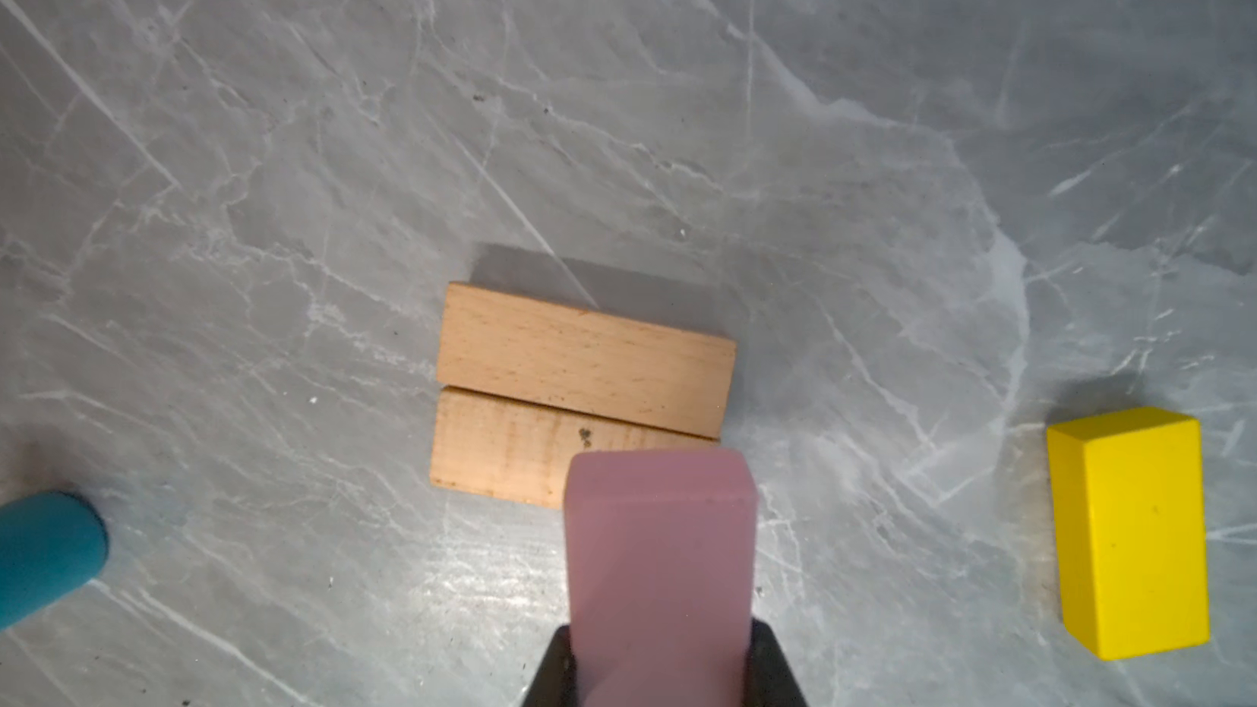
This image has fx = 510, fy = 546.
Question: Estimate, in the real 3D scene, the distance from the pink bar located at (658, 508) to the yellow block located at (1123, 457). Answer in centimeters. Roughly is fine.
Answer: 13 centimeters

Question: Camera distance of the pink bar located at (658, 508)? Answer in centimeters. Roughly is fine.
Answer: 8 centimeters

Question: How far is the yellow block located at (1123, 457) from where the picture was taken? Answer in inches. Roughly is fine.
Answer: 5 inches

